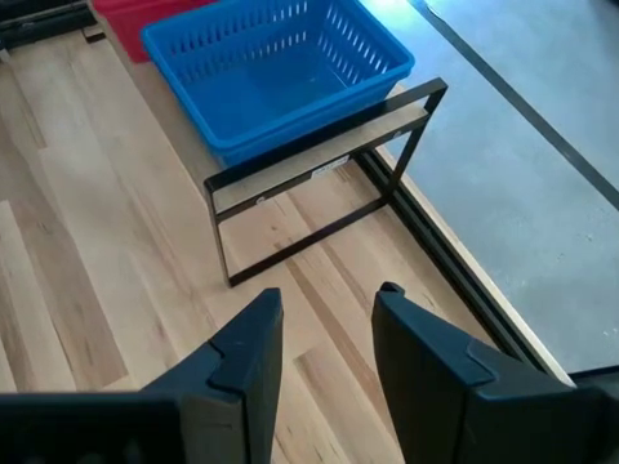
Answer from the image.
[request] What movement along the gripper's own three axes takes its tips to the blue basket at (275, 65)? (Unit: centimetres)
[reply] 2.7 cm left, 6.5 cm up, 28.5 cm forward
